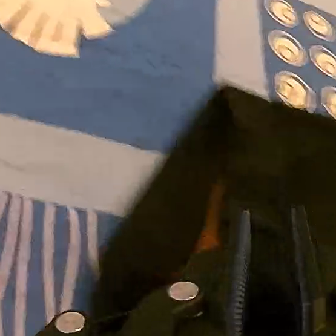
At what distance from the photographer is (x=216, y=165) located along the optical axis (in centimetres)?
22.1

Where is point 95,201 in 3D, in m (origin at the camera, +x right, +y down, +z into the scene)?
(-0.039, 0.018, 0.197)

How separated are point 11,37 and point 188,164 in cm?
14.2

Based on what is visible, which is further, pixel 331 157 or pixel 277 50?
pixel 277 50

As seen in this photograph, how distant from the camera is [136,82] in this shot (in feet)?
0.776

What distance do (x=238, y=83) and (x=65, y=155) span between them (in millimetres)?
137

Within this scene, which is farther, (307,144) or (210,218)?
(307,144)

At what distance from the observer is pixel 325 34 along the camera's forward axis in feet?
1.086

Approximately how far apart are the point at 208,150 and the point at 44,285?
0.124 m

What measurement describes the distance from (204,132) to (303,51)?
14.8cm

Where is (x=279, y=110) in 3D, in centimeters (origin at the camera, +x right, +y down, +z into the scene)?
(7.8, -4.1, 25.2)

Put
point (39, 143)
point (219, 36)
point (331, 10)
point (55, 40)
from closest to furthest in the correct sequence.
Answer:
1. point (39, 143)
2. point (55, 40)
3. point (219, 36)
4. point (331, 10)

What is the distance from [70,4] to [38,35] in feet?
0.127

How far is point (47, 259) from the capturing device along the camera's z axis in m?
0.177

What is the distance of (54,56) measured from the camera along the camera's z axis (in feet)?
0.734

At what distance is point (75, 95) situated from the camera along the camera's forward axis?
219 mm

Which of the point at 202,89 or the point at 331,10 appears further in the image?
the point at 331,10

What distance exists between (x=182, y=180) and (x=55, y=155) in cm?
7.3

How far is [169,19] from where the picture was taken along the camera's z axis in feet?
0.880

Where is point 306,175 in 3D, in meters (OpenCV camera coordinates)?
(0.089, 0.006, 0.229)

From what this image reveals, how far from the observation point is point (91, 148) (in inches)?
8.21

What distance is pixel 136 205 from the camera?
0.200 m

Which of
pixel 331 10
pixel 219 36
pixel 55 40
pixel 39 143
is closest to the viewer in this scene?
pixel 39 143
